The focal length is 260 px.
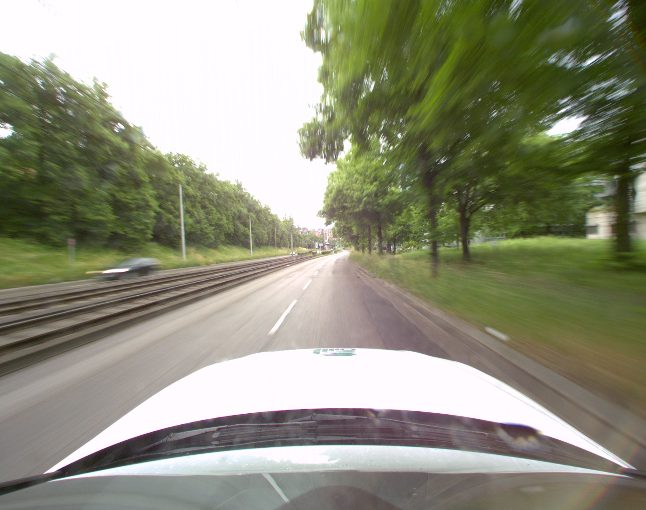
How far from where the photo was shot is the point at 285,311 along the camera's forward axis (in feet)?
22.4

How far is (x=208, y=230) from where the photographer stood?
45.6 m

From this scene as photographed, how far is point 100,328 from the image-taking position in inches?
207

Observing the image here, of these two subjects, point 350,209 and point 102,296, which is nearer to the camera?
point 102,296

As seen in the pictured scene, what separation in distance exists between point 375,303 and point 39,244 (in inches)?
1091

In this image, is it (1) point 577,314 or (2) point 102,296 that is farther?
(2) point 102,296

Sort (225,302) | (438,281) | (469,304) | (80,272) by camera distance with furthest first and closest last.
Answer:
(80,272) > (225,302) > (438,281) > (469,304)

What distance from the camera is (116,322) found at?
558cm

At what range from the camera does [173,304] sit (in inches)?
299

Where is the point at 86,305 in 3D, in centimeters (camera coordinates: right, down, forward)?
(-753, 157, 864)

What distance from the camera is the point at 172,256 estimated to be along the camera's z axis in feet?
116

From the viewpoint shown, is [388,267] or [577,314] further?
[388,267]

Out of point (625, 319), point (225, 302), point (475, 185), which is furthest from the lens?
point (475, 185)

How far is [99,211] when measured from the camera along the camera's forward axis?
24.3 meters

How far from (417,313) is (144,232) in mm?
31047

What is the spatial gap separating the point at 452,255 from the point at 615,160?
47.2ft

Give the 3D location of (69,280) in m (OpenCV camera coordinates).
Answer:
(-17.74, 1.72, 19.03)

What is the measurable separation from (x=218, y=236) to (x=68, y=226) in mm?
26936

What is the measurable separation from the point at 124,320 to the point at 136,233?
27.3m

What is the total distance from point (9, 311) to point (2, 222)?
87.9 ft

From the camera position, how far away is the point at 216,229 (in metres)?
50.0

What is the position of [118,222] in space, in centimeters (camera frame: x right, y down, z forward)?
(-2087, -334, 2745)

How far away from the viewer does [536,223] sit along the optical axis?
51.0 ft
